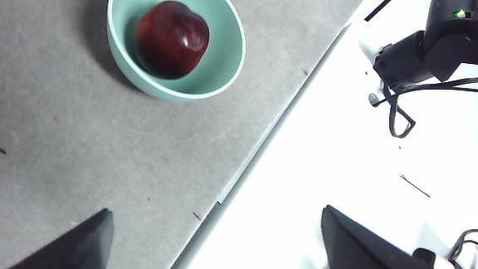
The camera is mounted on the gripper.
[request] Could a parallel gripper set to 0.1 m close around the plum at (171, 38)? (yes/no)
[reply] yes
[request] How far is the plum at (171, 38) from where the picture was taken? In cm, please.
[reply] approx. 29.8 cm
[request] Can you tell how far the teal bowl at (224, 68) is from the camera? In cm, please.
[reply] approx. 34.0 cm
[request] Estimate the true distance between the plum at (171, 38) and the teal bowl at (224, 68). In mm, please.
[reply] approx. 62 mm
